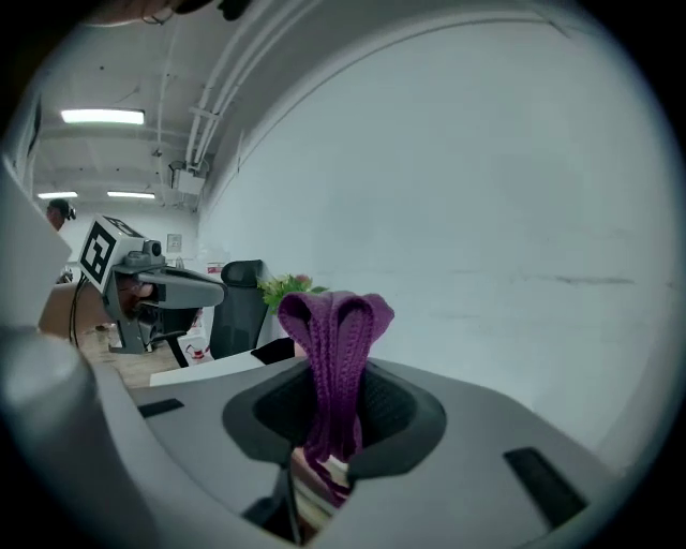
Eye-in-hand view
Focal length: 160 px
What's the depth of the cloth at (334, 365) in this frame?
From the viewpoint of this photo, the cloth at (334, 365) is 3 inches away.
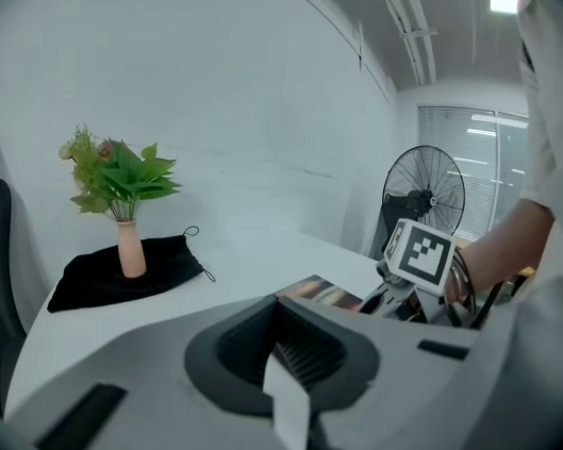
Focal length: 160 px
What's the depth of the spot at pixel (396, 257) in this frame?
From the viewpoint of this photo, the spot at pixel (396, 257) is 6 inches away.
